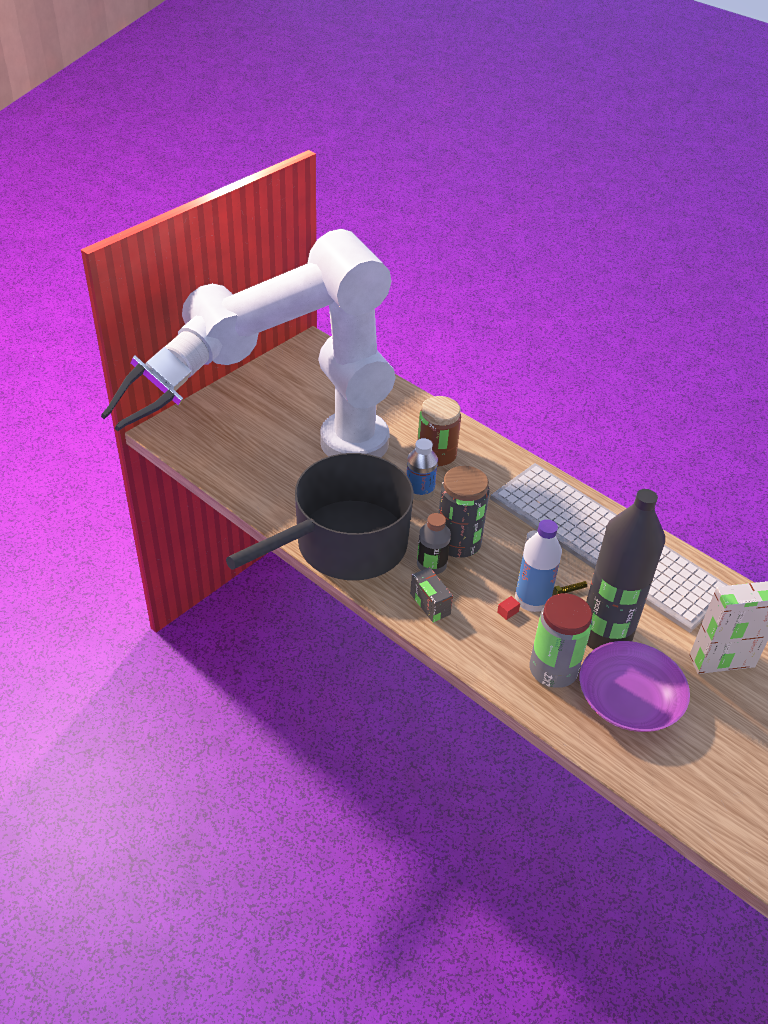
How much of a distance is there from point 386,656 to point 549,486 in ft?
2.25

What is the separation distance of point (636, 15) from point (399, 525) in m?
4.77

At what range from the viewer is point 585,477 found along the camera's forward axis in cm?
287.8

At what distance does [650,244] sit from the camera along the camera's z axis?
3.79m

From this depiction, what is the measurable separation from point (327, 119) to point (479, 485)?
3.19 metres

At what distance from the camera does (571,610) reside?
5.075 ft

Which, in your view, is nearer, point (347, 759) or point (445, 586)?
point (445, 586)

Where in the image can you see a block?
[508, 608]

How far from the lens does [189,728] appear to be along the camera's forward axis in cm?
225.0

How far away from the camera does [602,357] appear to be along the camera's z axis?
328.3 cm

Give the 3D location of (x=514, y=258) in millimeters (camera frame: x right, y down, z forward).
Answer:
(463, -899, 3687)

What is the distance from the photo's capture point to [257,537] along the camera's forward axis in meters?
1.85

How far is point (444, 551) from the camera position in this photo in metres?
1.75

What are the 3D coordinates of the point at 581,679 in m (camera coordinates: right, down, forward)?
(0.302, 0.256, 1.588)

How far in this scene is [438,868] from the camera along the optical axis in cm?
204.5

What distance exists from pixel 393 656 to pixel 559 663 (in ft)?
2.88

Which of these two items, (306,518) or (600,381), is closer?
(306,518)

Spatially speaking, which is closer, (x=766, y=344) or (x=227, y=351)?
(x=227, y=351)
